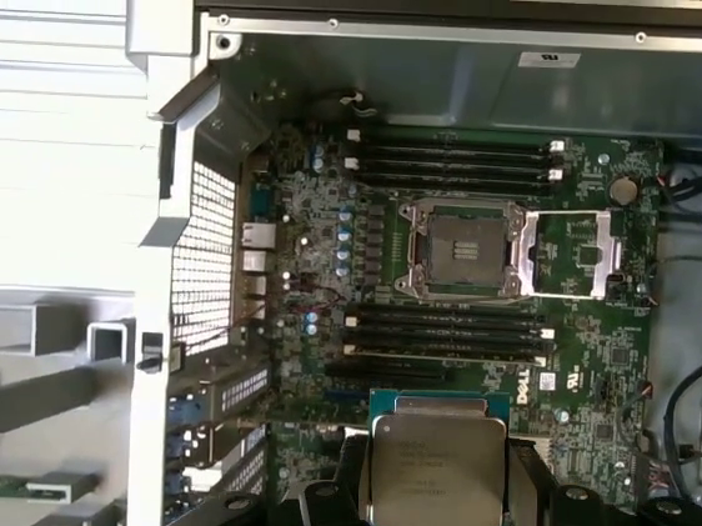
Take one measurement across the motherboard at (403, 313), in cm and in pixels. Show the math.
Actual span ~ 29.4 cm
Endpoints: (261, 311), (649, 319)
Apparent span = sqrt((649 - 261)**2 + (319 - 311)**2) = 388 px
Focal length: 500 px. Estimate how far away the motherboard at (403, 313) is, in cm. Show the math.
Distance from the camera = focal length * actual span / apparent span = 500 * 29.4 / 388 = 37.9 cm
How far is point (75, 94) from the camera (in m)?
0.40
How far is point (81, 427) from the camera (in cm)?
40.4
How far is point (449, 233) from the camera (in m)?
0.37
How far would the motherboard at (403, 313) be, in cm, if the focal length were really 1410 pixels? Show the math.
Distance from the camera = focal length * actual span / apparent span = 1410 * 29.4 / 388 = 106.8 cm
